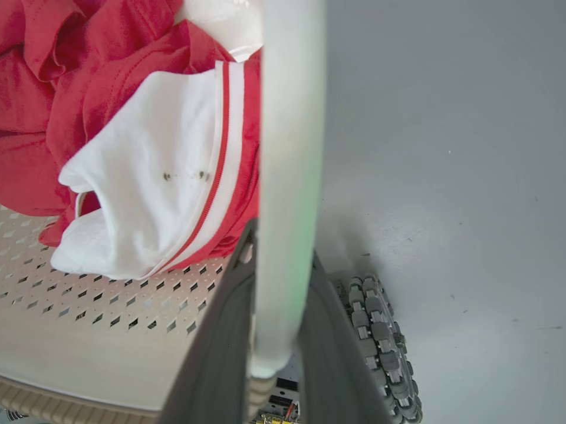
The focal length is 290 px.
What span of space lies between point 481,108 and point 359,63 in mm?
178

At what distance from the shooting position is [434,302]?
1.484ft

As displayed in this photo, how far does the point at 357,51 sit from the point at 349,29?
30mm

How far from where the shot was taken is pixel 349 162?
462 millimetres

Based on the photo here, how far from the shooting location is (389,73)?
0.41 metres

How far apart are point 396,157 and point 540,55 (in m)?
0.21

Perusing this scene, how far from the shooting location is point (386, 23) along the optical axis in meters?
0.38

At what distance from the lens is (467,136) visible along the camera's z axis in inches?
16.50

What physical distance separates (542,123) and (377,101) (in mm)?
220

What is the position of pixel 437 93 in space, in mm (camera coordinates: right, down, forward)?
(213, -163, 406)

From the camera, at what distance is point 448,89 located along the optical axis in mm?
402

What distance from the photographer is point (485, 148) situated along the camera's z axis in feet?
1.36

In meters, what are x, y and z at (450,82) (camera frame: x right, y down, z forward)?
(0.226, -0.176, 0.398)

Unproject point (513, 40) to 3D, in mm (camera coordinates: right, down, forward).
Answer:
(294, -218, 369)

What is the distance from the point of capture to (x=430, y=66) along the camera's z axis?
39.3cm

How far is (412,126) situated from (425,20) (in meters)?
0.13

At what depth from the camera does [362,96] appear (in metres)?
0.42

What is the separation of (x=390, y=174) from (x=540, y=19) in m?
0.26
